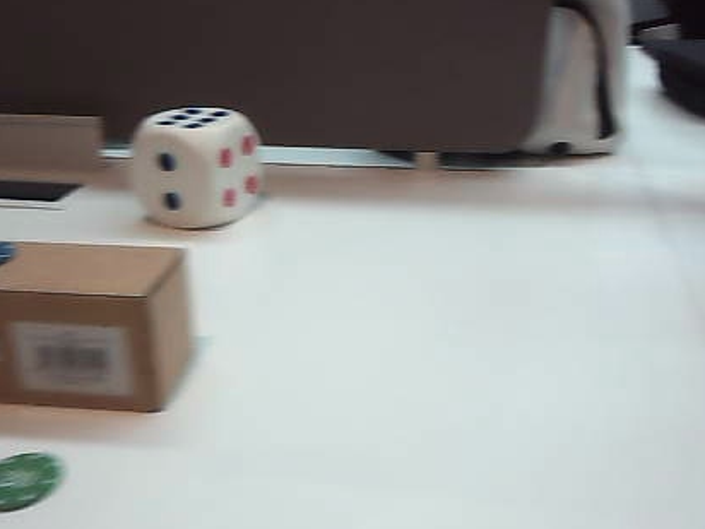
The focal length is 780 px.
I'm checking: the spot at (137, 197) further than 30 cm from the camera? yep
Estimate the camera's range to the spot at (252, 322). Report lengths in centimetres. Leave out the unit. 49.1
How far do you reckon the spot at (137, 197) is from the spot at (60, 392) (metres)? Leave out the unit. 0.275
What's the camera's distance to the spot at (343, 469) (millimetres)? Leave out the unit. 358
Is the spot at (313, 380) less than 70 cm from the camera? yep
